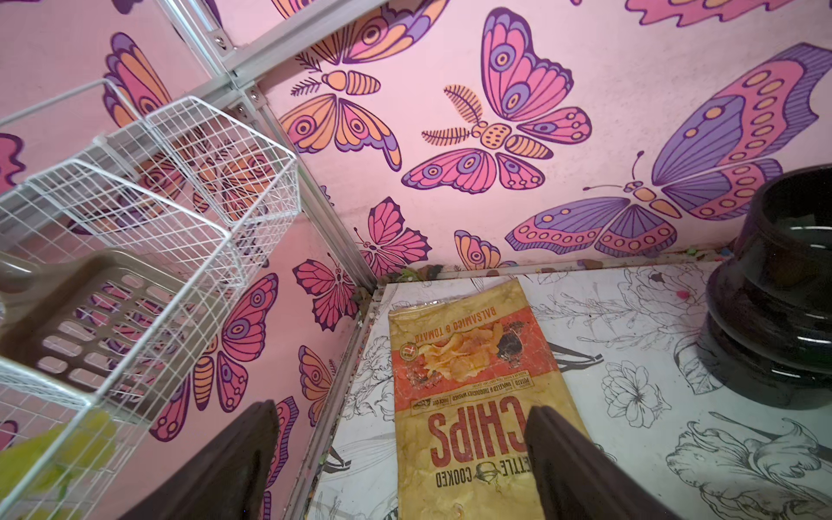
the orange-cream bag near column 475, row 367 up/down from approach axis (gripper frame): 21.0 centimetres down
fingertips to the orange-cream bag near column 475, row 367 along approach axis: 21.9 centimetres
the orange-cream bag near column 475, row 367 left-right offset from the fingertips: 9.6 centimetres right
